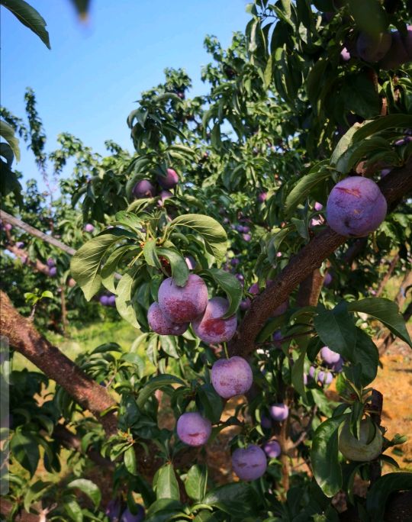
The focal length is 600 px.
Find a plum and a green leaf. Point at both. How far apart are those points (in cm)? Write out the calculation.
Plum: at (355, 207), depth: about 55.8 cm
Green leaf: at (327, 456), depth: about 60.9 cm
Gap in the image plane: about 24.8 cm
Depth gap = 60.9 - 55.8 = 5.1 cm
Total distance = sqrt(gap in the image plane^2 + depth gap^2) = sqrt(24.8^2 + 5.1^2) = 25.3 cm
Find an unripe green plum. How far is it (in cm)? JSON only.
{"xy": [362, 444], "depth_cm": 62.6}
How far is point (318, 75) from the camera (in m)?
0.773
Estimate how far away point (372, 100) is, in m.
0.752
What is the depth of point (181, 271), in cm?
58.8
